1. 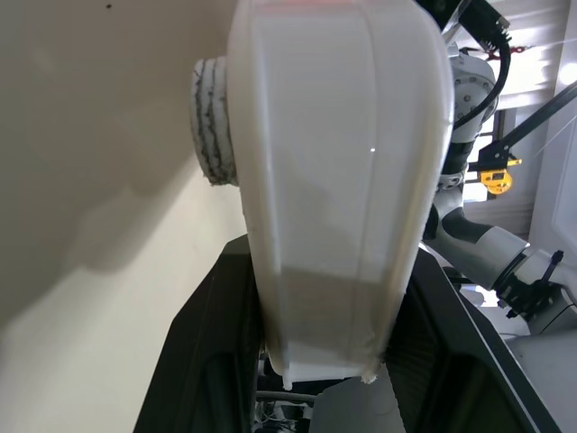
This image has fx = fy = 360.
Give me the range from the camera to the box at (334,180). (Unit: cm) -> 5.8 cm
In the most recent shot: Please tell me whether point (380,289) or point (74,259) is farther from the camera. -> point (74,259)
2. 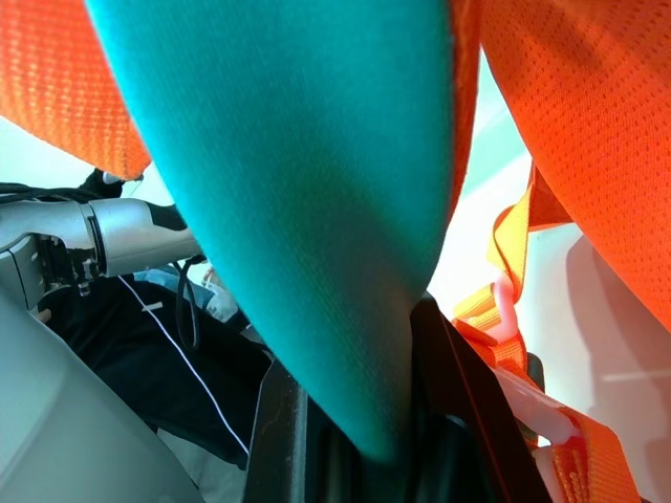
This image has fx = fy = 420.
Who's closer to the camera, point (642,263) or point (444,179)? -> point (444,179)
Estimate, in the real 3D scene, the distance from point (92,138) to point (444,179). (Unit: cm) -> 5.6 cm
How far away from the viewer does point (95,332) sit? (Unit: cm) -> 83.4 cm
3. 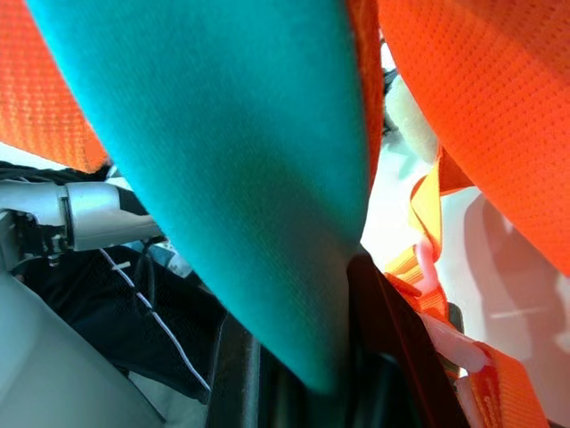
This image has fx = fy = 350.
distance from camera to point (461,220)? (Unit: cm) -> 26.2 cm
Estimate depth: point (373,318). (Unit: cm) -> 6.4 cm
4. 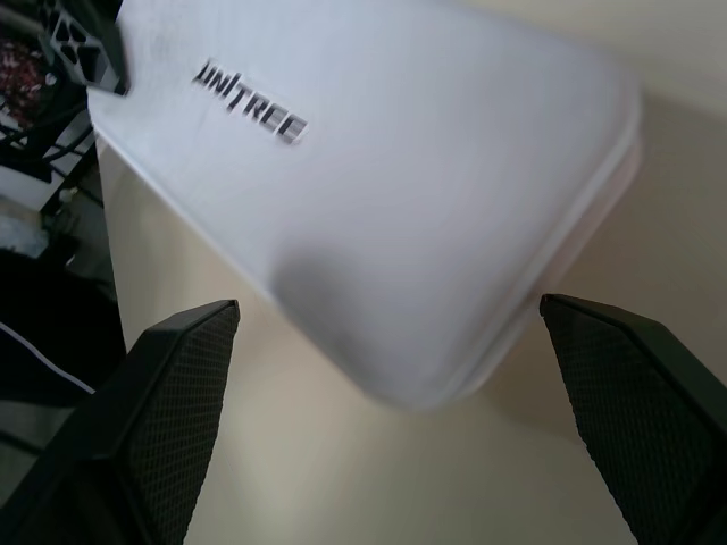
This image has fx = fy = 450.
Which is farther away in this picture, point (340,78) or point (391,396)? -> point (340,78)
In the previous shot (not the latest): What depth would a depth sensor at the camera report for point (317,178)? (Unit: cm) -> 6.0 cm
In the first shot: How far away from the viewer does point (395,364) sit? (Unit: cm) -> 7.2 cm
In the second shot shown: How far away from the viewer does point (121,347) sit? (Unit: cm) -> 85.4 cm
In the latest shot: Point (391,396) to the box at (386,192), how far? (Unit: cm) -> 4.3 cm
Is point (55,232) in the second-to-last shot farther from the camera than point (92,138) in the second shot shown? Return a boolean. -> true
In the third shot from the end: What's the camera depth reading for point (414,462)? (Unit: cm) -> 6.1 cm
